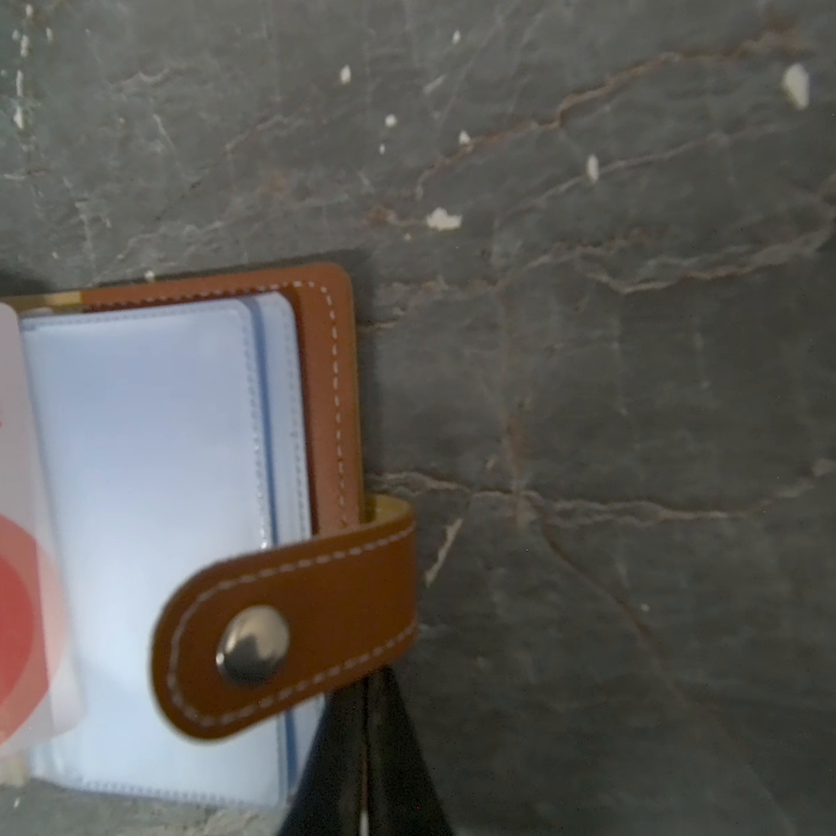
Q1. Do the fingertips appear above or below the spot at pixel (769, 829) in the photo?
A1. Above

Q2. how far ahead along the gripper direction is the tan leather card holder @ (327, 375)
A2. 0.8 in

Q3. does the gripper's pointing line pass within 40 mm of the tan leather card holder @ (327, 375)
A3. No

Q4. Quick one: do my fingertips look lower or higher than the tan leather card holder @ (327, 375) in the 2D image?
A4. Lower

